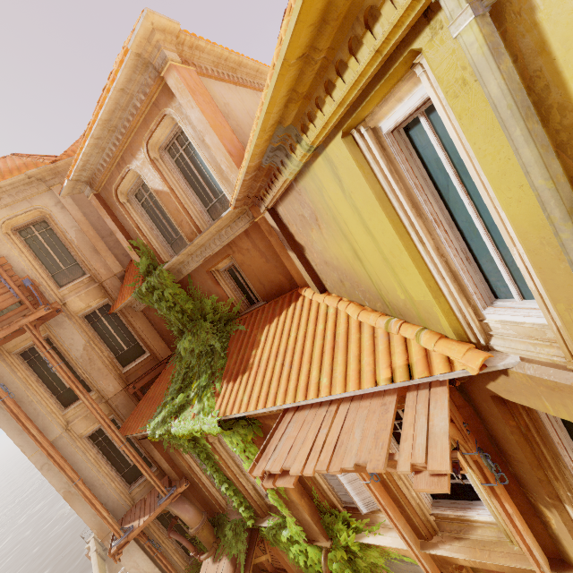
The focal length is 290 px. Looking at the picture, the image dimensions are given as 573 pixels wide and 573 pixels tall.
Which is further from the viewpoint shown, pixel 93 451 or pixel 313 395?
pixel 93 451

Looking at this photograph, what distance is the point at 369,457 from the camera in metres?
3.57

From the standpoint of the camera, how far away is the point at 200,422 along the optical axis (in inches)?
268

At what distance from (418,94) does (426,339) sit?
2.94 meters

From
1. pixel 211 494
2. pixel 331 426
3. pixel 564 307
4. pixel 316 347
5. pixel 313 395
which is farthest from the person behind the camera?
pixel 211 494

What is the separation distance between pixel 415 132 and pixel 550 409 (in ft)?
10.9

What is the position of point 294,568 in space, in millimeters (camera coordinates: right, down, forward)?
(254, 9414, 9578)

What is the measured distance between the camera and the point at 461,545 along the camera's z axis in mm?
5711

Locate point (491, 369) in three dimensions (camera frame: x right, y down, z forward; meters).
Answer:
(2.40, 0.97, 3.35)

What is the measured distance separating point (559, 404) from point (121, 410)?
12.5m

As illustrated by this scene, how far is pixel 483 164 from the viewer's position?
2217 millimetres

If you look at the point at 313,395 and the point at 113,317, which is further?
the point at 113,317

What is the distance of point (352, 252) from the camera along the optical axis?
4637 mm

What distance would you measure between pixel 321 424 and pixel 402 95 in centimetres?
458

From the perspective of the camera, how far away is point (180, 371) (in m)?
9.33

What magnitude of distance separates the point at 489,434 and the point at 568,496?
3.53 feet

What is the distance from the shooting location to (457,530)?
587cm

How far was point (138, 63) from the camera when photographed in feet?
21.4

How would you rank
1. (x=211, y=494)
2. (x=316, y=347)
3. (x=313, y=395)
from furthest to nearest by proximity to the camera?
1. (x=211, y=494)
2. (x=316, y=347)
3. (x=313, y=395)

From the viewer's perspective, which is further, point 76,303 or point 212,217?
point 76,303

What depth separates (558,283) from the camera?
228cm

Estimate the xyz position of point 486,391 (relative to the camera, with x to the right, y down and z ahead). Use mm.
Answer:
(2696, 1417, 3859)

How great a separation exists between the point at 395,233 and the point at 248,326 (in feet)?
18.7
